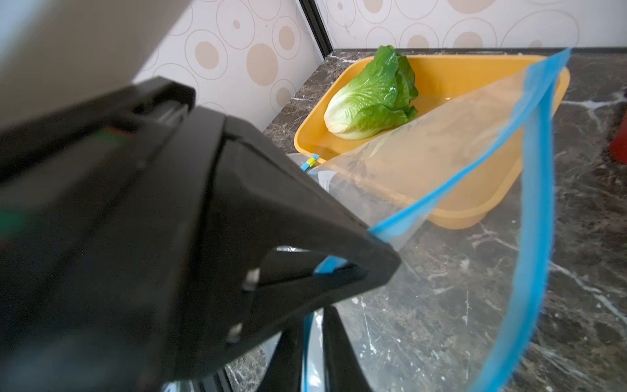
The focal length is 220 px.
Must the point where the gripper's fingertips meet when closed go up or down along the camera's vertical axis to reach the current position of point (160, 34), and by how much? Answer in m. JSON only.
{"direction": "up", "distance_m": 0.095}

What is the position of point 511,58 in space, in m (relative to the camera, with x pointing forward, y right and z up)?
(0.303, 0.275, 0.176)

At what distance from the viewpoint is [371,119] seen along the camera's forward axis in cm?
38.7

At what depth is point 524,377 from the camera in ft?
0.69

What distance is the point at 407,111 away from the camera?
37.5 centimetres

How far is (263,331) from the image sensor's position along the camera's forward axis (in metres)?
0.07

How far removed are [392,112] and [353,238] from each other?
0.34 meters

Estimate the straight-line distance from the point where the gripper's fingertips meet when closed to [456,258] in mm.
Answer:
263

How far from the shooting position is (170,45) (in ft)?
1.69

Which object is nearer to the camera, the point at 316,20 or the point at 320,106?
the point at 320,106

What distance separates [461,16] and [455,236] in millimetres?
430

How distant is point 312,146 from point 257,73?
34.6cm

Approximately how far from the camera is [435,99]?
1.342 feet

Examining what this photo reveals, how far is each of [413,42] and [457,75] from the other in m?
0.25

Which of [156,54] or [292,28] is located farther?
[292,28]

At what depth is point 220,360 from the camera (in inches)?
2.52

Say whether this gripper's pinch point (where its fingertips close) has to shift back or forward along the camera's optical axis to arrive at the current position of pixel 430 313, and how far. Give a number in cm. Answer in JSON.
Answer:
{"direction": "forward", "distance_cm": 17.1}

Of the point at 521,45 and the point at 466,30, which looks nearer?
the point at 521,45

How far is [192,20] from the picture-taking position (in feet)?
1.71

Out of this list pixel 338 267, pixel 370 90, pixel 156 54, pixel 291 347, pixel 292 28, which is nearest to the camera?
pixel 291 347

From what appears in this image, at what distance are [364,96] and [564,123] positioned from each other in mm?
273

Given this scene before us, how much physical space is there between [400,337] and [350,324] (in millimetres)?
65

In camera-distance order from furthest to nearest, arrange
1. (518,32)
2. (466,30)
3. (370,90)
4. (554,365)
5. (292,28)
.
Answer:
(292,28) > (466,30) > (518,32) > (370,90) > (554,365)

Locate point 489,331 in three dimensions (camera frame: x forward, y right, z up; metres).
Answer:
(0.235, 0.190, -0.137)

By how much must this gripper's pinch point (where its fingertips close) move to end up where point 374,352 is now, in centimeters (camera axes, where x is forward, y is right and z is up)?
(17.9, 7.7, -13.4)

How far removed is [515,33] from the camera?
40.4 centimetres

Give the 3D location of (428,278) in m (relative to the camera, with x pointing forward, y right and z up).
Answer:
(0.284, 0.151, -0.101)
